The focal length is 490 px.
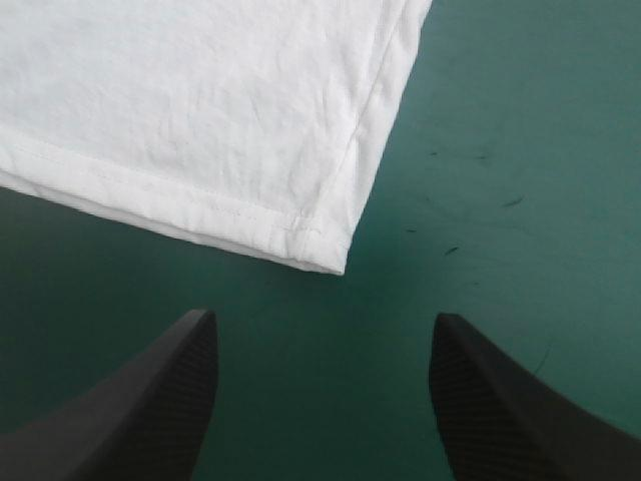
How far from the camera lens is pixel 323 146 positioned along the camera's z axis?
0.665 feet

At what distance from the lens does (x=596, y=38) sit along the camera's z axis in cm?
20.4

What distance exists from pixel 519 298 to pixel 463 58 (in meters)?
0.10

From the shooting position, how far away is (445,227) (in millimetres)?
210

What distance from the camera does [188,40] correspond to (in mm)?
208

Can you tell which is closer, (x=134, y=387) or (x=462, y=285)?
(x=134, y=387)

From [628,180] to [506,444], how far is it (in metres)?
0.17

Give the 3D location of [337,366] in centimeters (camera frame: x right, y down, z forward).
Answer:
(0.7, 6.4, 21.4)

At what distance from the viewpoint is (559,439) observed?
7.0 centimetres

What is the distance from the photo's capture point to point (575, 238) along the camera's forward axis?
20.6 centimetres

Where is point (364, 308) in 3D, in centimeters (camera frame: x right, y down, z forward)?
(1.9, 3.9, 21.2)

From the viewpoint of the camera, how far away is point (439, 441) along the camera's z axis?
0.702 feet

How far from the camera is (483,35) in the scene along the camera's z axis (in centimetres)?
20.7

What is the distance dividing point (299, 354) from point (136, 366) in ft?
0.43

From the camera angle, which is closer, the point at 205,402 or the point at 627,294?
the point at 205,402

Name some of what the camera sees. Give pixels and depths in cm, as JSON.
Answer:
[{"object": "hem", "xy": [324, 263], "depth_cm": 19.8}]

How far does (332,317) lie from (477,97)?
0.365 ft

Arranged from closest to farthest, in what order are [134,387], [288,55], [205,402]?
1. [134,387]
2. [205,402]
3. [288,55]
